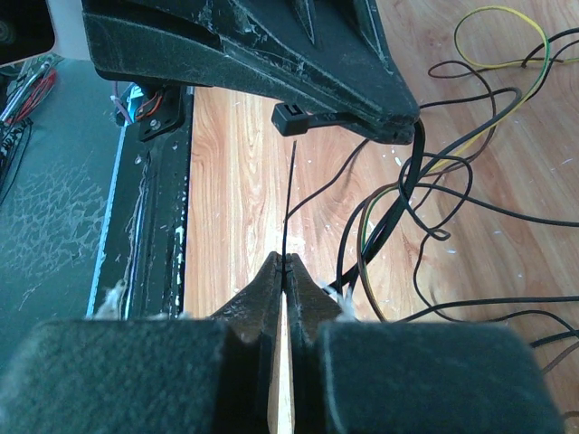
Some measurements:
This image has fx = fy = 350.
How far is pixel 47,305 from me, looking through this camera? Reply in plain English.
The depth is 16.3 in.
Distance between pixel 337,172 and pixel 47,305 please
Reply in plain English.
Looks like 14.8 in.
I need to know which of pixel 45,321 and pixel 438,39 is farther from the camera. Reply in plain English.
The farther one is pixel 45,321.
Report the depth value at pixel 386,136. Reply in plain English.
Close to 4.0 in.
depth of pixel 310,316
Reply in plain English.
It's 3.2 in away.
What's the z-distance of pixel 520,46 from the camera? Reply in plain English.
Its depth is about 10.5 in.
